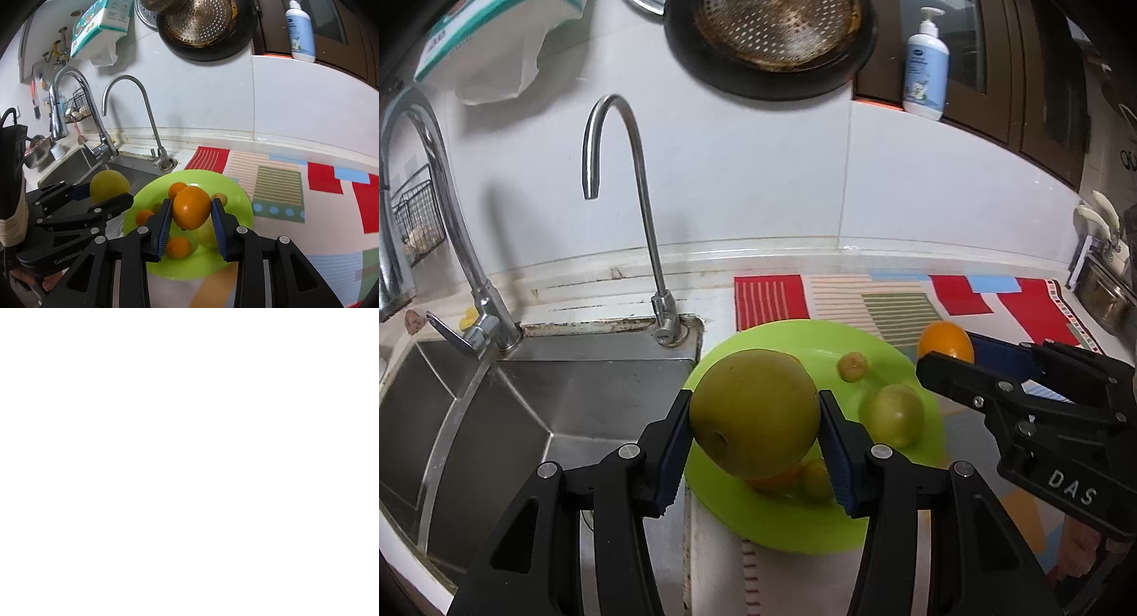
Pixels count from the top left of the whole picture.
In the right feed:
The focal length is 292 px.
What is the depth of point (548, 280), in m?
0.365
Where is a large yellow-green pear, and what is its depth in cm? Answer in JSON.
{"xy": [755, 412], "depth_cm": 8.9}
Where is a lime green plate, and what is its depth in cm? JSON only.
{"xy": [805, 341], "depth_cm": 28.9}
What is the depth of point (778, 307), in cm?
34.9
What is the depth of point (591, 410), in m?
0.372
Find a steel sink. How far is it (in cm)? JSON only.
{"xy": [522, 403], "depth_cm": 35.3}
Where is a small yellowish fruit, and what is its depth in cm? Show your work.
Pixel: (851, 366)
Endpoints: (838, 374), (867, 361)
Size in the image = sqrt((867 - 838)^2 + (374 - 361)^2) = 32 px
Real size ≈ 2.9 cm
Distance = focal length * real size / size in the image = 292 * 2.9 / 32 = 26.5 cm
